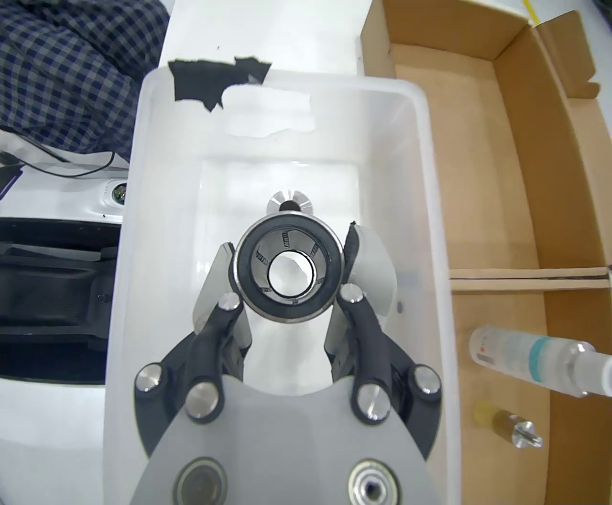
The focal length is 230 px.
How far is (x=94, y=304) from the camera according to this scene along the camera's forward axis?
481 mm

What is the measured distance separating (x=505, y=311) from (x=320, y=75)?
29.6 cm

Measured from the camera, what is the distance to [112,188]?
17.20 inches

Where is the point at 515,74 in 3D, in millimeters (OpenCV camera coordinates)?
(284, -222, 270)

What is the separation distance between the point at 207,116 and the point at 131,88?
34.6 cm

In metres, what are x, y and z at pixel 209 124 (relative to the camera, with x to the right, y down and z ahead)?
(-0.077, -0.100, 0.189)

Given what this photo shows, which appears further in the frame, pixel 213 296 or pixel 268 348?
pixel 268 348

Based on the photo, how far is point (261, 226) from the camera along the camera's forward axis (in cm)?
11.0

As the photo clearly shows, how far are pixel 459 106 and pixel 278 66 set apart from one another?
0.234 meters

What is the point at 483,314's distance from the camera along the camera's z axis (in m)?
0.233

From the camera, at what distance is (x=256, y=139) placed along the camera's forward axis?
21.1 cm

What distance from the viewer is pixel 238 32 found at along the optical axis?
27.3cm

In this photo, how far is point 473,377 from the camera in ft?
0.724

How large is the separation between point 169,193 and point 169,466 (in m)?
0.186

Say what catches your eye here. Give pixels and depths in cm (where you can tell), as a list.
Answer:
- cardboard box (478,143): 27.1 cm
- bearing ring (246,267)
- clear bin (432,191)
- bottle (521,356): 16.8 cm

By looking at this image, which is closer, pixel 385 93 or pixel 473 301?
pixel 385 93

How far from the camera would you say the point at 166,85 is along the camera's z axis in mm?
149
